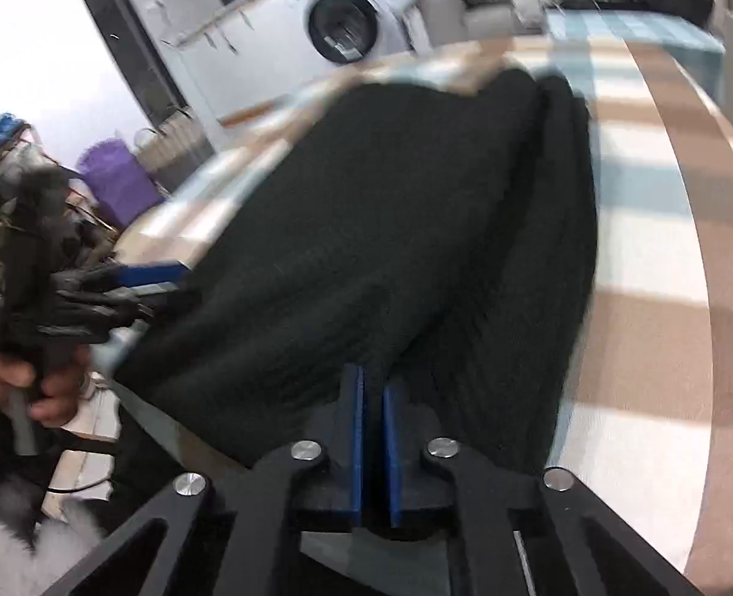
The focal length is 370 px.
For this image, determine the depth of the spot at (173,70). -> 274.2 cm.
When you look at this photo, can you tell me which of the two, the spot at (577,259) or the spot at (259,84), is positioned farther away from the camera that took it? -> The spot at (259,84).
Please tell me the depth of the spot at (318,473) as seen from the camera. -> 7.3 cm.
